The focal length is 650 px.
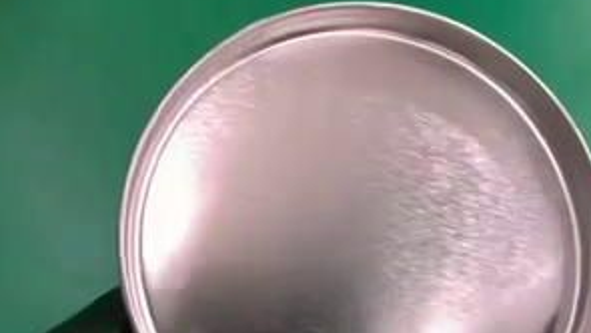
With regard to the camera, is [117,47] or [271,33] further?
[117,47]

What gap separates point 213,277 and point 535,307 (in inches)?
1.77

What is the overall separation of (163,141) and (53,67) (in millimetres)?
144

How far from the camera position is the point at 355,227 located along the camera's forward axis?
0.093 m

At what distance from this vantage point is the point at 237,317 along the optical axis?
0.088 metres

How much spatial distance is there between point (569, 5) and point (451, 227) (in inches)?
7.17

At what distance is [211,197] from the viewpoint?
0.093m

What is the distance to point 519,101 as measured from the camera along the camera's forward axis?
97mm

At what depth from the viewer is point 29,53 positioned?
22.1 cm

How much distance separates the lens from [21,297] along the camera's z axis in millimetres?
202

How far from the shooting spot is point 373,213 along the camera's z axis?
93 mm

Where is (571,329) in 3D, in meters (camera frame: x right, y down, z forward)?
(0.038, 0.023, 0.088)

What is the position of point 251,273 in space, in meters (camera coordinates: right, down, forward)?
(-0.006, 0.015, 0.090)

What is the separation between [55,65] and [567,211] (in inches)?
7.04

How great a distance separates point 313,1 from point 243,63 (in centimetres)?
14.4

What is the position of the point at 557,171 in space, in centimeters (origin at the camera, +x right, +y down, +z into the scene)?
(3.8, 0.1, 9.4)

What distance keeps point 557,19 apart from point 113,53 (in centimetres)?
15.9

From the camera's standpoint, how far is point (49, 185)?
21.1 cm

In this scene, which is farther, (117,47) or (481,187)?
(117,47)

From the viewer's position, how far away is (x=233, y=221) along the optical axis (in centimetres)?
9.2

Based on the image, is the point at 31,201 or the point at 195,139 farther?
the point at 31,201
